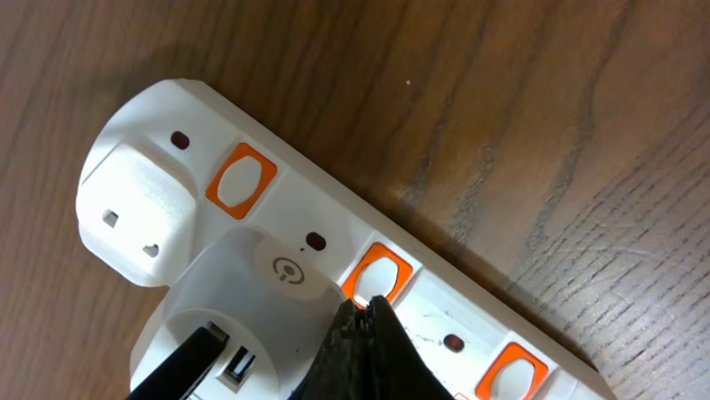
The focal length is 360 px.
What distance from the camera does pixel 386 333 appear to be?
7.2 centimetres

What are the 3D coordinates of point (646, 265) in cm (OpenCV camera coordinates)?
(9.7, 2.2, 11.7)

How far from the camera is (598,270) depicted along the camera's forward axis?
121mm

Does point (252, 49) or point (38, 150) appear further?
point (38, 150)

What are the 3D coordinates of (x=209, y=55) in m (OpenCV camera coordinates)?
(-0.053, -0.053, 0.132)

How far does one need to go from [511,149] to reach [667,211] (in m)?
0.051

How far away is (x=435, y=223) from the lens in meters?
0.130

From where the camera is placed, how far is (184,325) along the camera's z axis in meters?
0.091

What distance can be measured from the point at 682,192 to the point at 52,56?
0.236 metres

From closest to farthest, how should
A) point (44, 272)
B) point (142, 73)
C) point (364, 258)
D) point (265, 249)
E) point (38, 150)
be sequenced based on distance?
point (265, 249), point (364, 258), point (142, 73), point (38, 150), point (44, 272)

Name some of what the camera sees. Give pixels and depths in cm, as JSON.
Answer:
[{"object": "white plug", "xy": [256, 300], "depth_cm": 8.8}, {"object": "orange rocker switch", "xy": [377, 276], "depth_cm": 11.6}, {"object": "socket", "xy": [290, 200], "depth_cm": 11.7}]

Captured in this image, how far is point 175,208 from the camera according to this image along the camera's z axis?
0.118 meters

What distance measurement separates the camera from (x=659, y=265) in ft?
0.382

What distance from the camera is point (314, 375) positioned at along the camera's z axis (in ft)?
0.199

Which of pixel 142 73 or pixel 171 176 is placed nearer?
pixel 171 176

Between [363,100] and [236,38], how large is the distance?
5.1 centimetres

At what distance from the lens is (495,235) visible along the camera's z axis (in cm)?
12.6

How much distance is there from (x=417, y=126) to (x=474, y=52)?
0.093 feet
